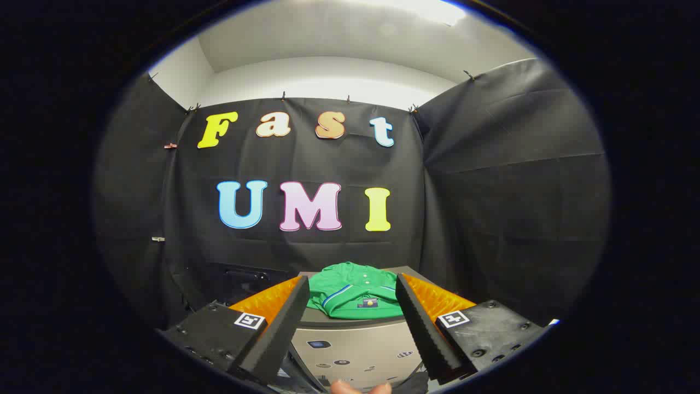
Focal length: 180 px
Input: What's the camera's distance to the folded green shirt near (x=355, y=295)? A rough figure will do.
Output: 37cm
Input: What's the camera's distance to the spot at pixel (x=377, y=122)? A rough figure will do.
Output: 115cm
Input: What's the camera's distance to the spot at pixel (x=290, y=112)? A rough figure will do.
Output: 102cm
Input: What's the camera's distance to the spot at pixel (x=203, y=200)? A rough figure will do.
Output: 80cm
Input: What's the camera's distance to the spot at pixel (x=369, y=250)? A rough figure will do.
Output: 103cm
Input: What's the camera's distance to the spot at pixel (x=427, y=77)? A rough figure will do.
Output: 118cm
